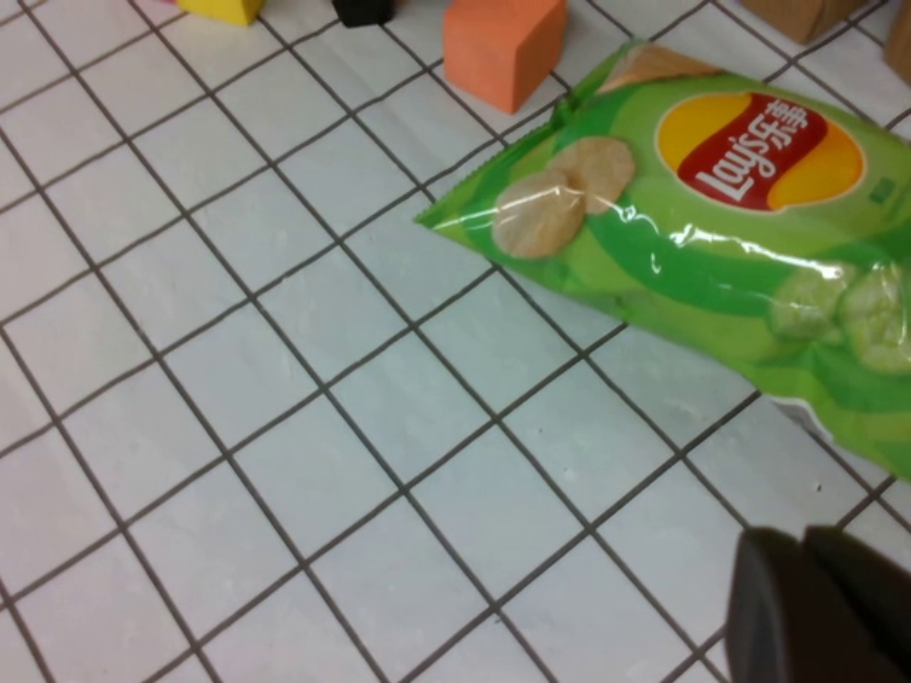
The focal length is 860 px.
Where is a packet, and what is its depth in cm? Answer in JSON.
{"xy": [701, 202], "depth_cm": 25.8}
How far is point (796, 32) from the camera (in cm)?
37.2
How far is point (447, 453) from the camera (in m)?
0.290
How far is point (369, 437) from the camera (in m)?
0.293
